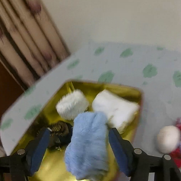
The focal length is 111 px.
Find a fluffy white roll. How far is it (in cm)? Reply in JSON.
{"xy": [72, 105], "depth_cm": 20.3}
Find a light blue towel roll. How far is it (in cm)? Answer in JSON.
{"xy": [88, 146], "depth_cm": 14.7}
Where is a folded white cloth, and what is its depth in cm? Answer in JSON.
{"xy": [116, 109], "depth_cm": 17.8}
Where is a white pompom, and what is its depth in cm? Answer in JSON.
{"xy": [168, 139], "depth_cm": 11.3}
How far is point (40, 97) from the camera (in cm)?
33.8
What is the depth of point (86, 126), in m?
0.17
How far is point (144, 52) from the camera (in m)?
0.31
